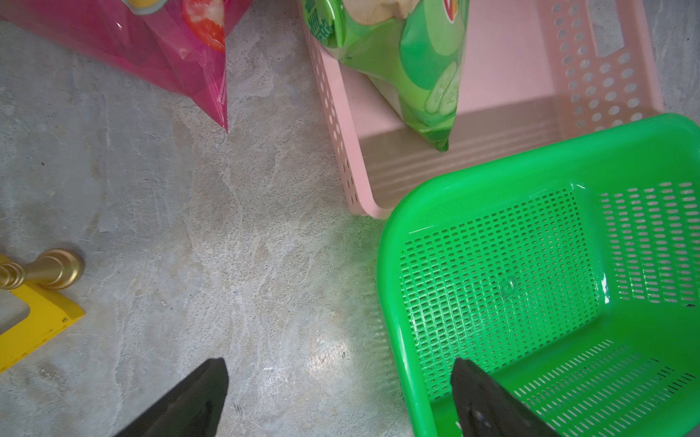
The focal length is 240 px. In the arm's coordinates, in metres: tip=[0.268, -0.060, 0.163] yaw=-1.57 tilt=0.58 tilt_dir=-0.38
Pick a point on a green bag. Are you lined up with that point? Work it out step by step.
Green bag: pixel (399, 40)
Spot straight below the gripper: (306, 291)
Gap right in the image ≈ 0.039 m
Gap up in the image ≈ 0.151 m
Image right, in the arm's axes = (cos(yaw), sin(yaw)) = (cos(-1.57), sin(-1.57)) = (0.001, -1.000)
Image up, in the arm's axes = (-sin(yaw), cos(yaw)) = (1.000, 0.001)
Move = gap right × image right + gap up × image up = 0.039 × (0.001, -1.000) + 0.151 × (1.000, 0.001) = (0.151, -0.039) m
Goal = tip + move = (0.268, -0.060) + (0.151, -0.039) = (0.419, -0.099) m
Length of the move = √(0.151² + (-0.039)²) = 0.156 m
Lined up (within 0.02 m)? 0.156 ≥ 0.02, so no
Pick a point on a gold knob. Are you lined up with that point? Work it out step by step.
Gold knob: pixel (57, 269)
Spot straight below the gripper: (306, 291)
Gap right in the image ≈ -0.190 m
Gap up in the image ≈ 0.027 m
Image right, in the arm's axes = (cos(yaw), sin(yaw)) = (cos(-1.57), sin(-1.57)) = (0.001, -1.000)
Image up, in the arm's axes = (-sin(yaw), cos(yaw)) = (1.000, 0.001)
Move = gap right × image right + gap up × image up = -0.190 × (0.001, -1.000) + 0.027 × (1.000, 0.001) = (0.027, 0.190) m
Goal = tip + move = (0.268, -0.060) + (0.027, 0.190) = (0.295, 0.130) m
Length of the move = √(0.027² + 0.190²) = 0.192 m
Lined up (within 0.02 m)? 0.192 ≥ 0.02, so no
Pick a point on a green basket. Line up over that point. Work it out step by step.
Green basket: pixel (538, 270)
Spot straight below the gripper: (306, 291)
Gap right in the image ≈ 0.282 m
Gap up in the image ≈ 0.012 m
Image right, in the arm's axes = (cos(yaw), sin(yaw)) = (cos(-1.57), sin(-1.57)) = (0.001, -1.000)
Image up, in the arm's axes = (-sin(yaw), cos(yaw)) = (1.000, 0.001)
Move = gap right × image right + gap up × image up = 0.282 × (0.001, -1.000) + 0.012 × (1.000, 0.001) = (0.012, -0.282) m
Goal = tip + move = (0.268, -0.060) + (0.012, -0.282) = (0.280, -0.342) m
Length of the move = √(0.012² + (-0.282)²) = 0.282 m
Lined up already (within 0.02 m)? 0.282 ≥ 0.02, so no
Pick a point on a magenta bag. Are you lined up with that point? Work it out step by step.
Magenta bag: pixel (161, 38)
Spot straight below the gripper: (306, 291)
Gap right in the image ≈ -0.093 m
Gap up in the image ≈ 0.156 m
Image right, in the arm's axes = (cos(yaw), sin(yaw)) = (cos(-1.57), sin(-1.57)) = (0.001, -1.000)
Image up, in the arm's axes = (-sin(yaw), cos(yaw)) = (1.000, 0.001)
Move = gap right × image right + gap up × image up = -0.093 × (0.001, -1.000) + 0.156 × (1.000, 0.001) = (0.156, 0.093) m
Goal = tip + move = (0.268, -0.060) + (0.156, 0.093) = (0.424, 0.033) m
Length of the move = √(0.156² + 0.093²) = 0.182 m
Lined up (within 0.02 m)? 0.182 ≥ 0.02, so no
